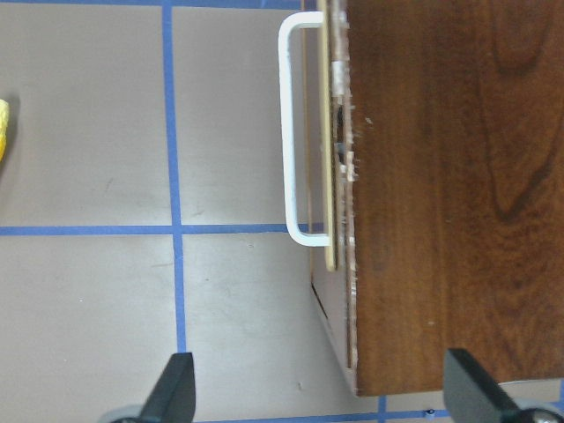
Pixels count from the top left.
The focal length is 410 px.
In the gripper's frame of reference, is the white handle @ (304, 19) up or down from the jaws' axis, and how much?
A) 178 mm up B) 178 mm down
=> A
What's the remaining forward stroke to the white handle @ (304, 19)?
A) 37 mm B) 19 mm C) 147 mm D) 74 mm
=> C
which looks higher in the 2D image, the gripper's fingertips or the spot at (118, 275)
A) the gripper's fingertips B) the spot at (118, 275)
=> B
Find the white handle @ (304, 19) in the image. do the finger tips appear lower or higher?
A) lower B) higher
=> A
